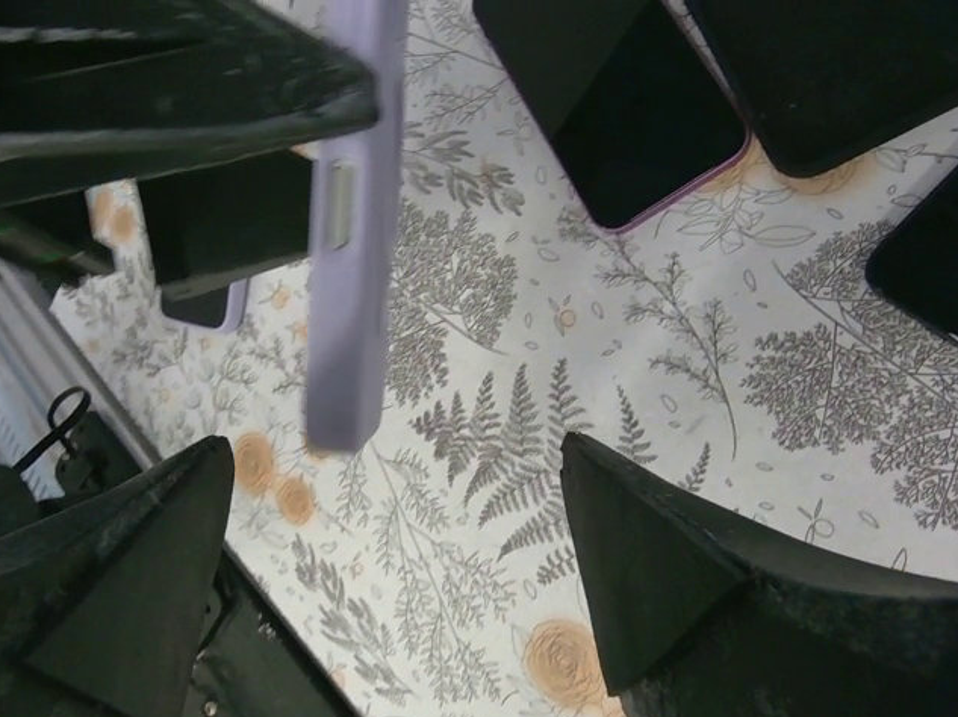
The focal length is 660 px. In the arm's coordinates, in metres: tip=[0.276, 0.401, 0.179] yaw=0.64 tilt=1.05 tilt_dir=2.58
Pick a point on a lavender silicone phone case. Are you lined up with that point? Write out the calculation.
Lavender silicone phone case: at (357, 159)
Going straight down, the gripper lands at: (394, 450)
Gap right in the picture ≈ 0.007 m (measured in the arm's xy plane; from this camera angle, the point appears left of the landing spot)
Gap up in the picture ≈ 0.060 m
Picture right, in the arm's axes = (cos(yaw), sin(yaw)) = (cos(0.64), sin(0.64)) = (0.802, 0.597)
Picture up, in the arm's axes = (-sin(yaw), cos(yaw)) = (-0.597, 0.802)
Move = gap right × picture right + gap up × picture up = 0.007 × (0.802, 0.597) + 0.060 × (-0.597, 0.802) = (-0.030, 0.052) m
New position = tip + move = (0.276, 0.401) + (-0.030, 0.052) = (0.246, 0.453) m
Distance to move = √((-0.030)² + 0.052²) = 0.060 m
Lined up (within 0.02 m)? 0.060 ≥ 0.02, so no
